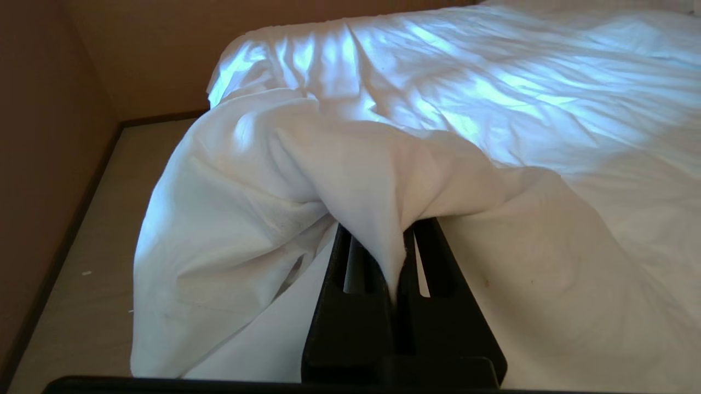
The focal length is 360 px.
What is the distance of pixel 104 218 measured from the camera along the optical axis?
1.452 meters

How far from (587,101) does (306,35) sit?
35.41 inches

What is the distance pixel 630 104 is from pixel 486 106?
306 millimetres

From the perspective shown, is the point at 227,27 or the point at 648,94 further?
the point at 227,27

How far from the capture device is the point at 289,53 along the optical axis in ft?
3.546

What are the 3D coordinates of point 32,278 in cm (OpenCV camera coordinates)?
(-102.5, 23.5, 110.2)

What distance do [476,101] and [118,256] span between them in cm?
131.9

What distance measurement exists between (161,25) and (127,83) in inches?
15.18

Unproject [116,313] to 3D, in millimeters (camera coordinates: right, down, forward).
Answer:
(-754, 344, 1099)

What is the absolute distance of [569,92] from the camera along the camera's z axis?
0.796 m

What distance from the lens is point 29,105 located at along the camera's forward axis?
4.219 feet

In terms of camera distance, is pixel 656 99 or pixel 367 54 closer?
pixel 656 99

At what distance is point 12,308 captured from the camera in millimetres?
998

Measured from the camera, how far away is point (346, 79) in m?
0.904

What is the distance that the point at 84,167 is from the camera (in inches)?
61.61

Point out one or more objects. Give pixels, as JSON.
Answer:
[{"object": "duvet", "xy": [361, 180]}]

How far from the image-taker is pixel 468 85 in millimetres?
837

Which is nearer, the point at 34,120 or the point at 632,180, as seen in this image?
the point at 632,180
